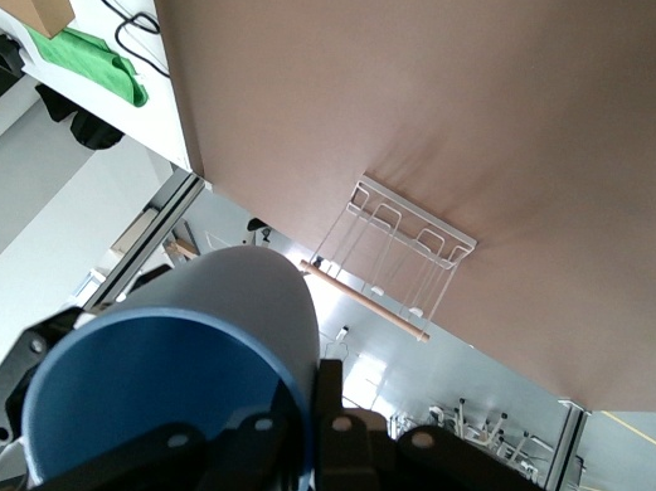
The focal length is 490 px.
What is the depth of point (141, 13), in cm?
77.1
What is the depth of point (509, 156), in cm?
60.6
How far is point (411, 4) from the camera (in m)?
0.496
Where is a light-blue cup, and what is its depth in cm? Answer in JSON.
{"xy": [199, 348], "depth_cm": 21.3}
